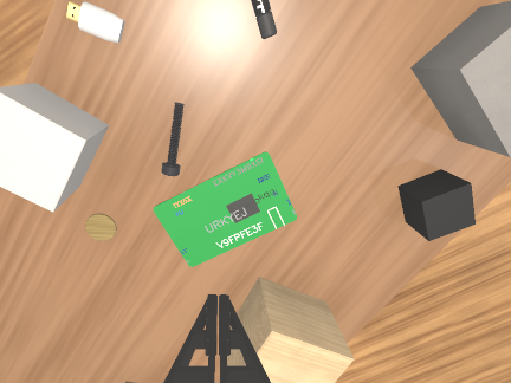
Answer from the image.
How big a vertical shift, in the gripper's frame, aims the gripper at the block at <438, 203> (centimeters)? up by 2.9 centimetres
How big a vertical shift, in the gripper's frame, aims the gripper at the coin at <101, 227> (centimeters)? up by 0.5 centimetres
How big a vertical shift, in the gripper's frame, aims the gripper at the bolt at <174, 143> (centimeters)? up by 6.2 centimetres
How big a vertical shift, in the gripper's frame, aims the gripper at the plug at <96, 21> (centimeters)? up by 12.6 centimetres
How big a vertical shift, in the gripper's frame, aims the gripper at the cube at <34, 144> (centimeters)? up by 7.1 centimetres
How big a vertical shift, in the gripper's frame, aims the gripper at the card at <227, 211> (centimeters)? up by 1.4 centimetres
